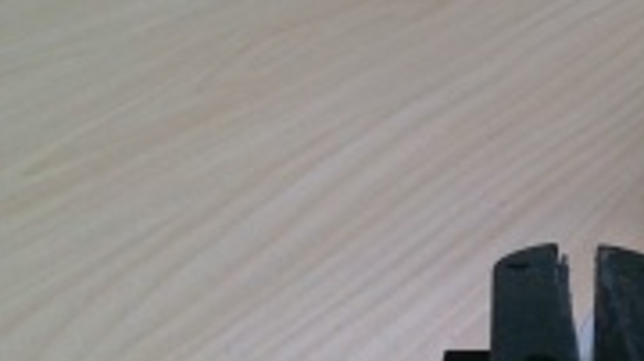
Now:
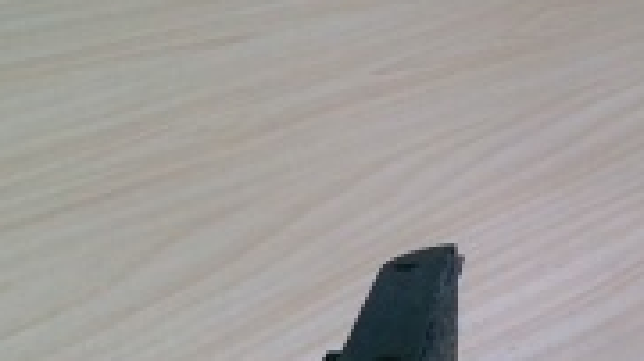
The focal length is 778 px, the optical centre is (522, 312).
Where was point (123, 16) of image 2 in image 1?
out of view
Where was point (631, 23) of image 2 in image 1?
[365, 42]
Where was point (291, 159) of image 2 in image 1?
out of view
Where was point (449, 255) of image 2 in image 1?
on the gripper
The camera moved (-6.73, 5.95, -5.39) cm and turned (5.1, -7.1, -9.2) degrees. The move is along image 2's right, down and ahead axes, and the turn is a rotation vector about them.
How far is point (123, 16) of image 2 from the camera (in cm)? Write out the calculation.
Same point in image 1: out of view, so can't triangulate
Estimated depth ≈ 36.5 cm
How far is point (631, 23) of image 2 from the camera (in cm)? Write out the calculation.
Same point in image 1: (365, 42)
Lens distortion: small
Without the rotation = (365, 42) rotated by (-5.1, 7.1, 9.2) degrees = (504, 107)
Disparity in x = 504 − 631 = -127 px
Pixels from centre = 504 − 522 = -18 px
Depth = (focal length × move right − pixels from centre × move ahead) / disparity = (778 × (-6.73) − (-18) × (-5.39)) / (-127) = (-5235.94 − 97.02) / (-127) = -5332.96 / (-127) = 42.0 cm
